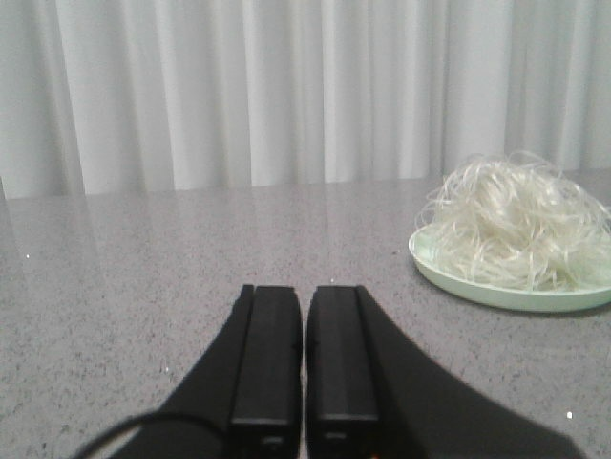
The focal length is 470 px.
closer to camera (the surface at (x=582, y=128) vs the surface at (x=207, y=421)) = the surface at (x=207, y=421)
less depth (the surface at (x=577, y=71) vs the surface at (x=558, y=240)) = the surface at (x=558, y=240)
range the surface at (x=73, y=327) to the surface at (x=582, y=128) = 80.7 cm
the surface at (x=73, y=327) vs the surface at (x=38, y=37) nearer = the surface at (x=73, y=327)
